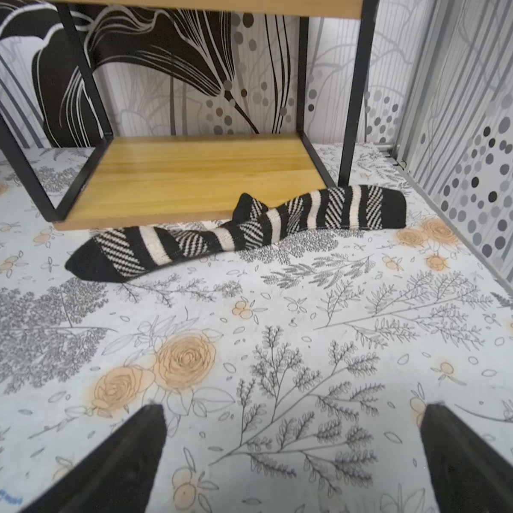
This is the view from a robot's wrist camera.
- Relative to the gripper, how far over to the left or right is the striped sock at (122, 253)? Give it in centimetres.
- 13.8cm to the left
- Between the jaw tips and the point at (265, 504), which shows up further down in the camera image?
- the point at (265, 504)
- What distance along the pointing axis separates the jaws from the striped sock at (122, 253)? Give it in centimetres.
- 14.1cm
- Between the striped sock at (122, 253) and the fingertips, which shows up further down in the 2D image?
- the fingertips
